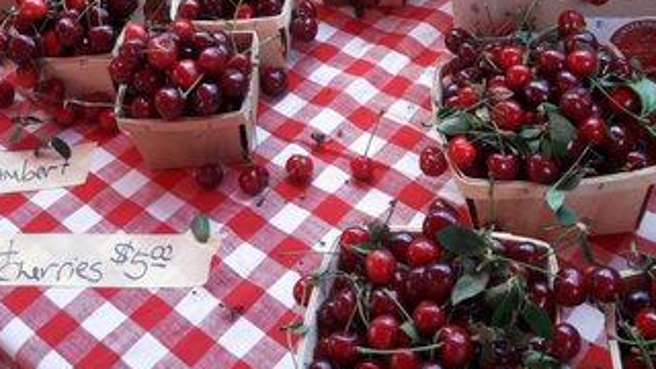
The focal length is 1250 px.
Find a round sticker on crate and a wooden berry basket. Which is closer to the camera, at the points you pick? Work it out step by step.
Round sticker on crate: at (648, 42), depth ~ 97.1 cm
Wooden berry basket: at (583, 199), depth ~ 84.9 cm
Comparison: 84.9 < 97.1
Answer: wooden berry basket
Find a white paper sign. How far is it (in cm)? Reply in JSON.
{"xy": [72, 261], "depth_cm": 93.3}
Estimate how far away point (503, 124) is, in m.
0.85
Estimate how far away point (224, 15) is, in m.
1.03
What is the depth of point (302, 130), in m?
1.01
